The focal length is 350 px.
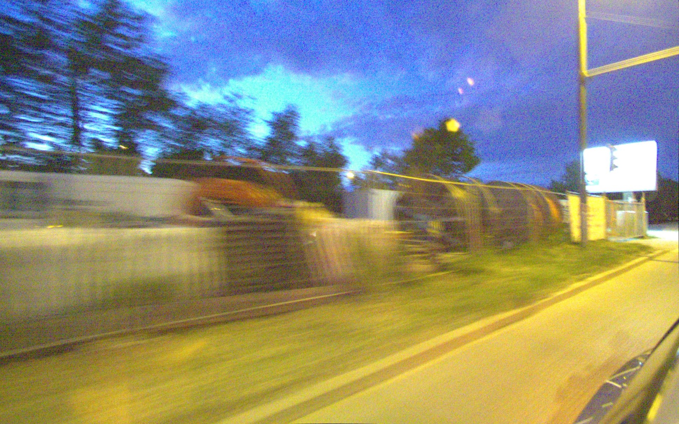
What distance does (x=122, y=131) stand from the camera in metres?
15.0

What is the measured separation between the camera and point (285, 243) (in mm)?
5165

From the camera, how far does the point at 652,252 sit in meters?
11.1

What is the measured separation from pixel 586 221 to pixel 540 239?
3.24m

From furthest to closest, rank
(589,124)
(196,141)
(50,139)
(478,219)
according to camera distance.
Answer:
(196,141) > (50,139) > (589,124) > (478,219)

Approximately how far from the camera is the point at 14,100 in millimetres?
11694

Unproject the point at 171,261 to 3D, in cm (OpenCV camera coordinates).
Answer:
(-202, 64, 434)

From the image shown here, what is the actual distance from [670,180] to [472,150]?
34397 mm

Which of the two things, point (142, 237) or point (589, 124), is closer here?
point (142, 237)

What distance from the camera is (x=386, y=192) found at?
803 inches

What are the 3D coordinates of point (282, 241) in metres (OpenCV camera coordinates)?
(-0.75, 0.46, 5.00)

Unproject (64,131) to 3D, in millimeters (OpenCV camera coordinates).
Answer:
(-10740, -2917, 13961)

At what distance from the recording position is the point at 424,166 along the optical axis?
26.1m

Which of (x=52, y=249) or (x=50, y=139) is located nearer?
(x=52, y=249)

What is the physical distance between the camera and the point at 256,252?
4980mm

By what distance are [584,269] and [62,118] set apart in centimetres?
1676

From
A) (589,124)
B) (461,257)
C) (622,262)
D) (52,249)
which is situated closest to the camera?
(52,249)

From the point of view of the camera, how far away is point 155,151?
15.5 metres

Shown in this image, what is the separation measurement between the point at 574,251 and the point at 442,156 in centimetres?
1770

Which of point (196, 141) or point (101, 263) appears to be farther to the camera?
point (196, 141)

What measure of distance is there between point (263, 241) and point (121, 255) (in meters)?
1.77

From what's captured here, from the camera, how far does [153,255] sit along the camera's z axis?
4.24 m

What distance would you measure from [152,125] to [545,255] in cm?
1497
